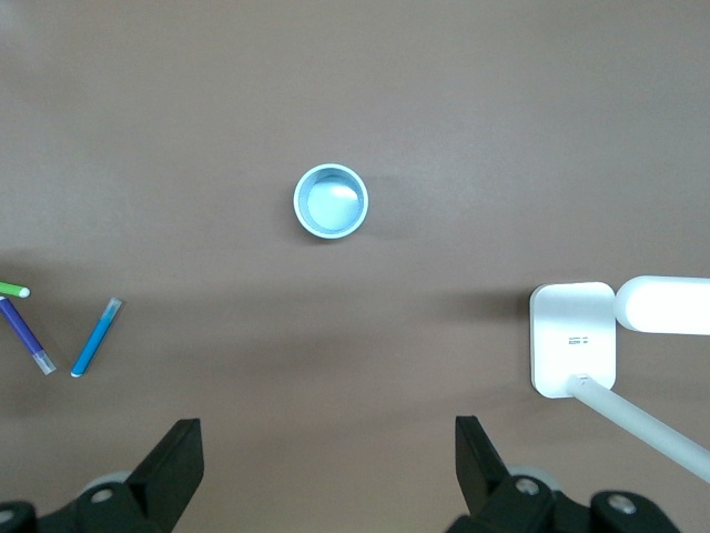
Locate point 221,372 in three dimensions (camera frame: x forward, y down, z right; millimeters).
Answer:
(646, 157, -206)

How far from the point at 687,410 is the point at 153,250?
0.836m

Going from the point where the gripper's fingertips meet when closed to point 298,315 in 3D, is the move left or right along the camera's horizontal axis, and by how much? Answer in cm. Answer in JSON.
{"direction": "left", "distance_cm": 7.6}

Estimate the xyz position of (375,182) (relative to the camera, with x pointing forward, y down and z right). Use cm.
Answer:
(61.8, -12.3, 2.6)

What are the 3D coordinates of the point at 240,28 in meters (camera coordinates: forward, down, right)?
(0.598, -0.337, -0.165)

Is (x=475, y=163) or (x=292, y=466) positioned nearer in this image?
(x=475, y=163)

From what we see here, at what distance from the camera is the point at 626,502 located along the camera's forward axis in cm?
9.4

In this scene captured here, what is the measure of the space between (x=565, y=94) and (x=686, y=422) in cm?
52.4

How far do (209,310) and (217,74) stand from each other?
339 mm

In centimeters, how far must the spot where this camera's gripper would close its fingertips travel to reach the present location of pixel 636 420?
44.8

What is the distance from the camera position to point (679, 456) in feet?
1.320

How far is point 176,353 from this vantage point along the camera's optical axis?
64.4cm

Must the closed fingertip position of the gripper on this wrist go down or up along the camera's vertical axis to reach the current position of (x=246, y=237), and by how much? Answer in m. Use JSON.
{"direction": "up", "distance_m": 0.105}

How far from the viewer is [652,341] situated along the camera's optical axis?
63.5 cm

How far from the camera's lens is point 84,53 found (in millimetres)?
603

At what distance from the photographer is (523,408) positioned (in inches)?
25.48

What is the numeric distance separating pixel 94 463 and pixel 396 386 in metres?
0.485

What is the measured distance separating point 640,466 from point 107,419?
0.825 meters

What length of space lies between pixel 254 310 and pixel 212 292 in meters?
0.068

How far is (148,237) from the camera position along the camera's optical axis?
0.628 m

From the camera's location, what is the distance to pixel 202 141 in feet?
2.014

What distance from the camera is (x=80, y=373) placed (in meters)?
0.634

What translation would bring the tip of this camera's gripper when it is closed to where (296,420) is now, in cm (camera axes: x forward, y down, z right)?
(48.9, 17.2, -8.2)

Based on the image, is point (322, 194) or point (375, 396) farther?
point (375, 396)
